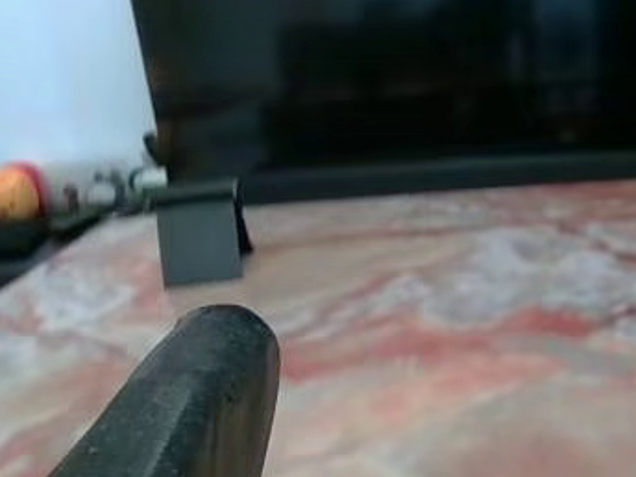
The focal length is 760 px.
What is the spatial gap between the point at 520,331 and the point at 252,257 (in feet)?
0.979

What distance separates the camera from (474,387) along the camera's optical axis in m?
0.402

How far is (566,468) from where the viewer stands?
1.046 ft

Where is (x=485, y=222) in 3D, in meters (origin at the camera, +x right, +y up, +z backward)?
(0.158, 0.015, -0.700)

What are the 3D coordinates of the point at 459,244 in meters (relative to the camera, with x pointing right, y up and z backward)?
(0.123, -0.006, -0.646)

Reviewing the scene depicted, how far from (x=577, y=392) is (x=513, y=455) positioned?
0.066m

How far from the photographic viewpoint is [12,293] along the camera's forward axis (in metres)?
0.688

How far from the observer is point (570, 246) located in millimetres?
600

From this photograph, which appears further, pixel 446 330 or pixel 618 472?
pixel 446 330

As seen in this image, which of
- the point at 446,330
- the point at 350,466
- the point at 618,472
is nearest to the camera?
the point at 618,472

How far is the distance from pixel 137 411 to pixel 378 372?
371 mm

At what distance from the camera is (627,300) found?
1.580ft

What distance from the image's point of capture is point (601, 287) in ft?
1.669

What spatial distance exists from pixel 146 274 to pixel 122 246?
0.110 m

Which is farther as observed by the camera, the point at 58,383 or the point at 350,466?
the point at 58,383

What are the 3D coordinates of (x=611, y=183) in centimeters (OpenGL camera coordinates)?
(31.5, 6.0, -78.1)

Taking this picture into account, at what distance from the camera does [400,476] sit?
0.336 metres

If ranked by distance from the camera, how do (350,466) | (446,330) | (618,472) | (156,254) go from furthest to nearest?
(156,254) > (446,330) > (350,466) > (618,472)

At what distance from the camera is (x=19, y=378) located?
51.1cm

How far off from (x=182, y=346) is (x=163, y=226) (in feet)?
1.826

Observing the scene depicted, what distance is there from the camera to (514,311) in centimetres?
48.9

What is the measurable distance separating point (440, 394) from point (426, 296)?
143mm
